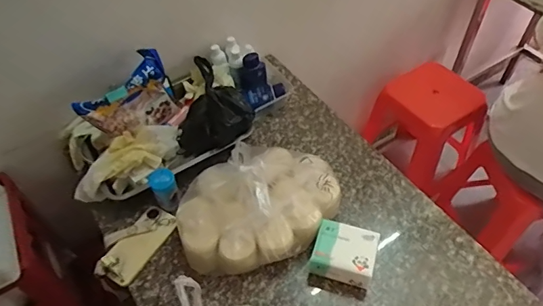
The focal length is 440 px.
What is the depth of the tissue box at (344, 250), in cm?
79.9
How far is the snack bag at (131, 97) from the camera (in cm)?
94.9
